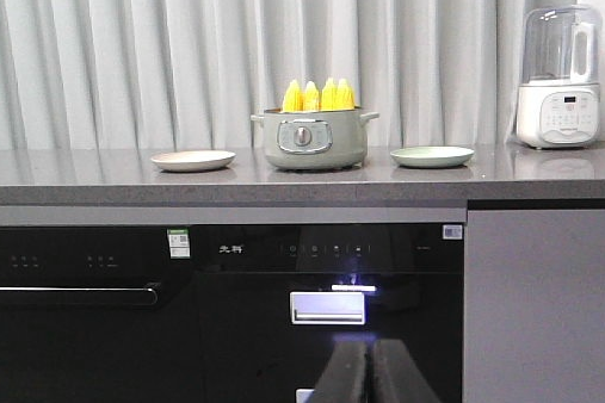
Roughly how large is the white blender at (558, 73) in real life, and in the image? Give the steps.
Actual size ≈ 35.8 cm
Edge pixels: (557, 147), (560, 8)
Size in pixels = √((560 - 557)² + (147 - 8)²) = 139 px
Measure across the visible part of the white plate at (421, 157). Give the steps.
Actual size ≈ 17.4 cm
Edge pixels: (393, 157), (470, 157)
Size in pixels = 470 - 393 = 77 px
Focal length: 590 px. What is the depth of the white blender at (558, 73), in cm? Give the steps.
Distance from the camera = focal length · actual size / size in pixels = 590 · 35.8 / 139 = 152.0 cm
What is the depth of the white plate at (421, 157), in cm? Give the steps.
Distance from the camera = focal length · actual size / size in pixels = 590 · 17.4 / 77 = 133.3 cm
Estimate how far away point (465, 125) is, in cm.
177.0
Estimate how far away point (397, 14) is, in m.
1.695
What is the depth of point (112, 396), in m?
1.392
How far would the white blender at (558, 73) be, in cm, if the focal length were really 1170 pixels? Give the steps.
Distance from the camera = focal length · actual size / size in pixels = 1170 · 35.8 / 139 = 301.3 cm
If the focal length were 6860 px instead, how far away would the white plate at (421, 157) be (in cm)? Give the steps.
Distance from the camera = focal length · actual size / size in pixels = 6860 · 17.4 / 77 = 1550.2 cm
